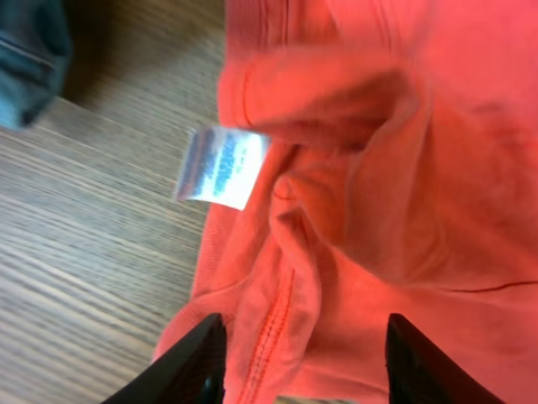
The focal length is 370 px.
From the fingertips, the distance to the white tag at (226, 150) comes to 8.8 centimeters.
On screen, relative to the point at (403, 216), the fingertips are lower.
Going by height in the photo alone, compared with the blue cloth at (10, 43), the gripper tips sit lower.
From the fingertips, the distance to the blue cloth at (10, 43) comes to 12.6 centimeters.
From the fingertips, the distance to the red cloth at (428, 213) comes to 9.1 centimeters.
